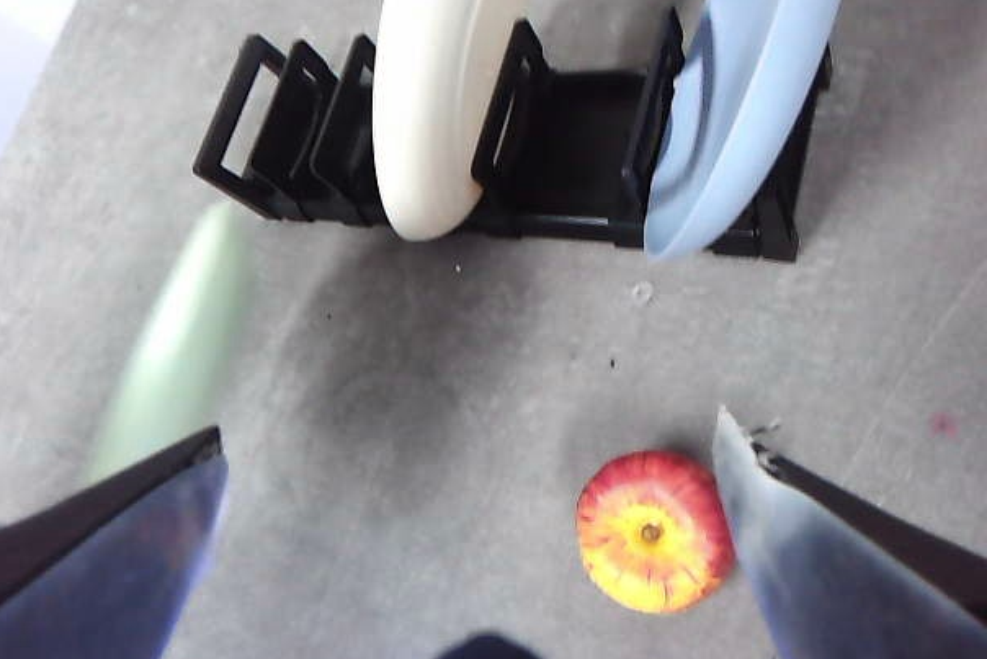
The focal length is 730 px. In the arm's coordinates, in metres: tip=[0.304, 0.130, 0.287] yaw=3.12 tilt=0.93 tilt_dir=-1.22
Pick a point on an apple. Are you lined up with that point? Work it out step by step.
Apple: pixel (647, 530)
Going straight down, the gripper lands at: (699, 584)
Offset right in the picture ≈ -0.017 m
Offset up in the picture ≈ 0.022 m
Picture right, in the arm's axes = (cos(yaw), sin(yaw)) = (cos(3.12), sin(3.12)) = (-1.000, 0.022)
Picture up, in the arm's axes = (-sin(yaw), cos(yaw)) = (-0.022, -1.000)
Move = offset right × picture right + offset up × picture up = -0.017 × (-1.000, 0.022) + 0.022 × (-0.022, -1.000) = (0.017, -0.022) m
Goal = tip + move = (0.304, 0.130) + (0.017, -0.022) = (0.321, 0.108) m
Distance to move = √(0.017² + (-0.022)²) = 0.028 m
Lined up (within 0.02 m)? 0.028 ≥ 0.02, so no
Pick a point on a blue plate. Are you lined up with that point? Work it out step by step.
Blue plate: pixel (750, 79)
Going straight down, the gripper lands at: (699, 584)
Offset right in the picture ≈ 0.059 m
Offset up in the picture ≈ 0.148 m
Picture right, in the arm's axes = (cos(yaw), sin(yaw)) = (cos(3.12), sin(3.12)) = (-1.000, 0.022)
Picture up, in the arm's axes = (-sin(yaw), cos(yaw)) = (-0.022, -1.000)
Move = offset right × picture right + offset up × picture up = 0.059 × (-1.000, 0.022) + 0.148 × (-0.022, -1.000) = (-0.062, -0.147) m
Goal = tip + move = (0.304, 0.130) + (-0.062, -0.147) = (0.242, -0.017) m
Distance to move = √((-0.062)² + (-0.147)²) = 0.160 m
Lined up (within 0.02 m)? 0.160 ≥ 0.02, so no
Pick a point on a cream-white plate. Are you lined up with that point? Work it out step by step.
Cream-white plate: pixel (445, 62)
Going straight down, the gripper lands at: (699, 584)
Offset right in the picture ≈ -0.067 m
Offset up in the picture ≈ 0.219 m
Picture right, in the arm's axes = (cos(yaw), sin(yaw)) = (cos(3.12), sin(3.12)) = (-1.000, 0.022)
Picture up, in the arm's axes = (-sin(yaw), cos(yaw)) = (-0.022, -1.000)
Move = offset right × picture right + offset up × picture up = -0.067 × (-1.000, 0.022) + 0.219 × (-0.022, -1.000) = (0.062, -0.220) m
Goal = tip + move = (0.304, 0.130) + (0.062, -0.220) = (0.366, -0.090) m
Distance to move = √(0.062² + (-0.220)²) = 0.229 m
Lined up (within 0.02 m)? 0.229 ≥ 0.02, so no
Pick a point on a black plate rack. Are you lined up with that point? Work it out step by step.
Black plate rack: pixel (579, 161)
Going straight down, the gripper lands at: (699, 584)
Offset right in the picture ≈ -0.044 m
Offset up in the picture ≈ 0.250 m
Picture right, in the arm's axes = (cos(yaw), sin(yaw)) = (cos(3.12), sin(3.12)) = (-1.000, 0.022)
Picture up, in the arm's axes = (-sin(yaw), cos(yaw)) = (-0.022, -1.000)
Move = offset right × picture right + offset up × picture up = -0.044 × (-1.000, 0.022) + 0.250 × (-0.022, -1.000) = (0.038, -0.251) m
Goal = tip + move = (0.304, 0.130) + (0.038, -0.251) = (0.342, -0.121) m
Distance to move = √(0.038² + (-0.251)²) = 0.254 m
Lined up (within 0.02 m)? 0.254 ≥ 0.02, so no
